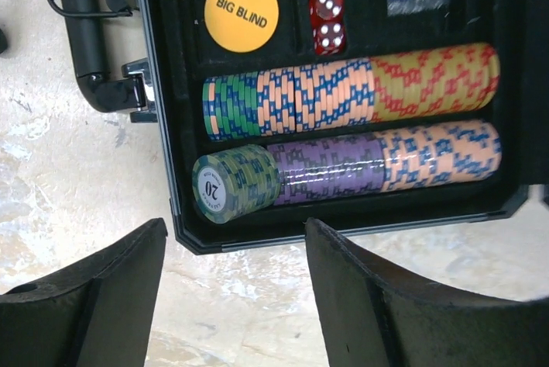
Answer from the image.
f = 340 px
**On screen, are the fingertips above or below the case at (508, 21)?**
below

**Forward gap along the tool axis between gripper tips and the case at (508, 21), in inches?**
4.5

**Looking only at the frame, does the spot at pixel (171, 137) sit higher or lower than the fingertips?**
higher

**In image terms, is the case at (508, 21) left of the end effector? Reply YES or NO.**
NO

